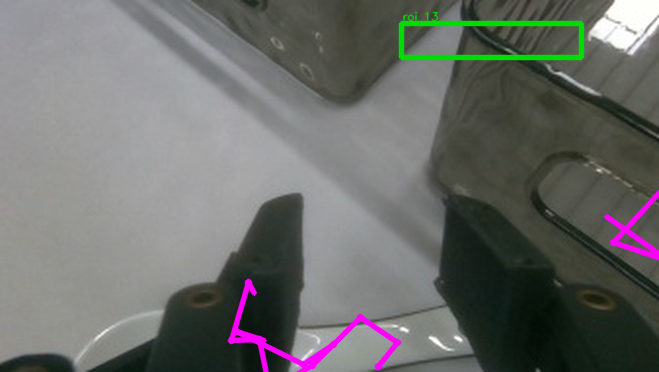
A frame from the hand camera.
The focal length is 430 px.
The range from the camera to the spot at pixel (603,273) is 114 mm.
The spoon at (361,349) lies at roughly 135 mm from the camera.
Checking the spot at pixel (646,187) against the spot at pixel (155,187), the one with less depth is the spot at pixel (646,187).
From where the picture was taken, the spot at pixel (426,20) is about 173 mm away.
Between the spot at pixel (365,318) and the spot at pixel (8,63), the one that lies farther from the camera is the spot at pixel (8,63).
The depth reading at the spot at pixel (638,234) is 140 mm.
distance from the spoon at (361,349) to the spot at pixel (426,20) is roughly 129 mm
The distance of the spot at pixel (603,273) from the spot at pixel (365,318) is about 71 mm.
